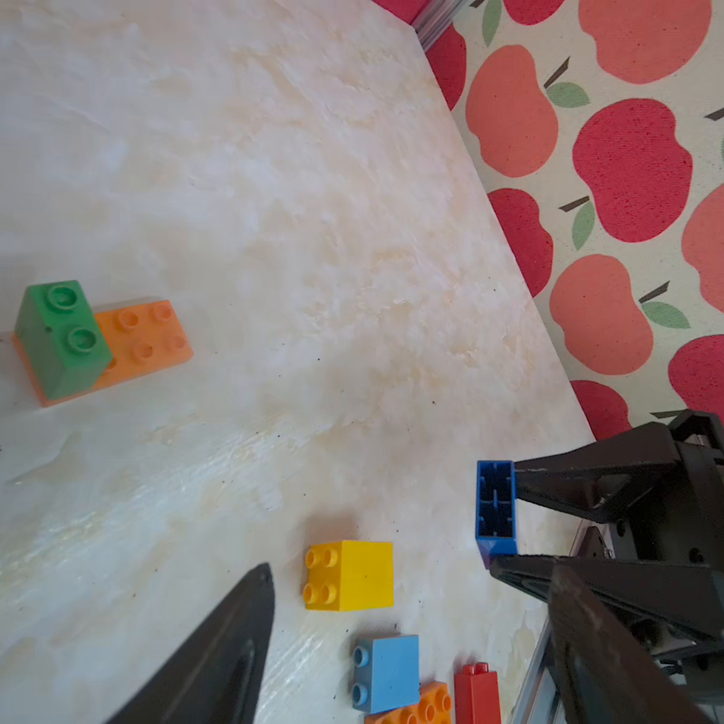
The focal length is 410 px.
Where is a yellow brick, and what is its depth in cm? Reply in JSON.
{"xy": [349, 566], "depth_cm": 21.9}
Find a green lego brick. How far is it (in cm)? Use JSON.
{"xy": [59, 333], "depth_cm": 14.7}
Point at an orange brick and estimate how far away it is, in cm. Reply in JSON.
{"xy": [143, 333], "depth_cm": 19.6}
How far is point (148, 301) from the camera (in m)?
0.22
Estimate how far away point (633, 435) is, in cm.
17.7
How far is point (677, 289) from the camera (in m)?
0.59
